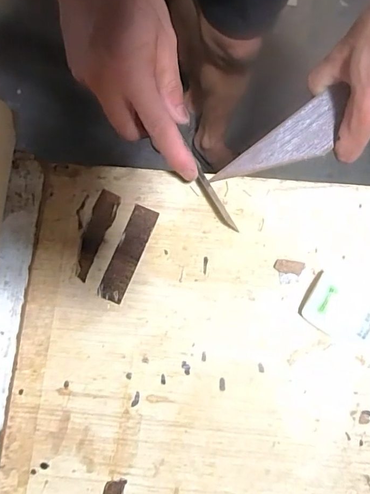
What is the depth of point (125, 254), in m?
0.313
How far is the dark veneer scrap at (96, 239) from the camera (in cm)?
31.8
